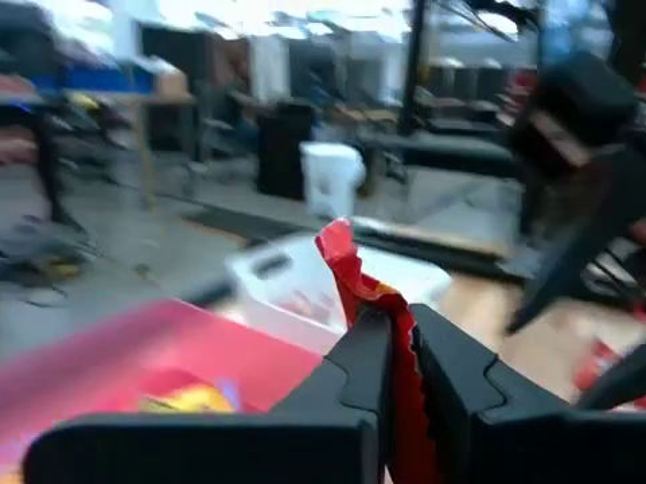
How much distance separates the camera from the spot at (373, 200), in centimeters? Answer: 412.5cm
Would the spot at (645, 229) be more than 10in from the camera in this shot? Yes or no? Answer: no
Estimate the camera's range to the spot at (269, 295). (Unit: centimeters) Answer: 50.6cm
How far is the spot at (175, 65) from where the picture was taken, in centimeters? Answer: 430.2cm
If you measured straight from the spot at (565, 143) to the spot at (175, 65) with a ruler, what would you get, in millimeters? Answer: 4688mm
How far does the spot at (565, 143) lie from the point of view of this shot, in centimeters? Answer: 18.2cm
